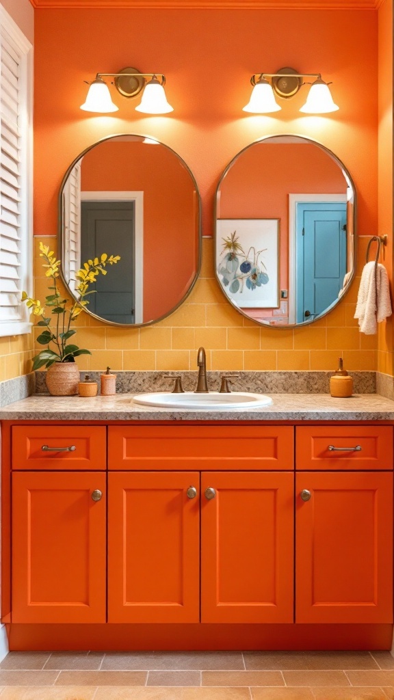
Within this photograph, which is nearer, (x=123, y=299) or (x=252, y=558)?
(x=252, y=558)

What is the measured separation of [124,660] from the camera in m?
2.63

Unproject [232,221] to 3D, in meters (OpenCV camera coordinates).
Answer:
(0.16, -0.59, 3.17)

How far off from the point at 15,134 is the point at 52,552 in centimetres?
175

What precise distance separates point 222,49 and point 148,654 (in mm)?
2657

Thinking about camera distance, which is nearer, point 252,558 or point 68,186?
point 252,558

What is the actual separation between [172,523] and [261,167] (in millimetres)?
1641

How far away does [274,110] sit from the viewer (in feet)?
10.3

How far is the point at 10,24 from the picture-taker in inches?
110

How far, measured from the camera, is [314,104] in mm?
3105

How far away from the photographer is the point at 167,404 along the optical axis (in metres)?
2.70

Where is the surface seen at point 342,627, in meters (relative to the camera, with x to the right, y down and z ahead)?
(0.57, 1.09, 2.70)

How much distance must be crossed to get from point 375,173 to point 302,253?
1.69ft

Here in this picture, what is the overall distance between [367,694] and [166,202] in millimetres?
2165

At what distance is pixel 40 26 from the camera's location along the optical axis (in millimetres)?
3180

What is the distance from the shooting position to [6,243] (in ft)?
9.43

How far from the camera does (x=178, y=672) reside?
8.32 ft

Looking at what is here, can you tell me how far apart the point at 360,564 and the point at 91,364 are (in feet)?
4.85

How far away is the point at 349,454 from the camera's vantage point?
8.71 feet

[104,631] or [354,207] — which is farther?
[354,207]

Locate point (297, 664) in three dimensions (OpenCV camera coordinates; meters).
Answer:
(0.38, 1.19, 2.60)
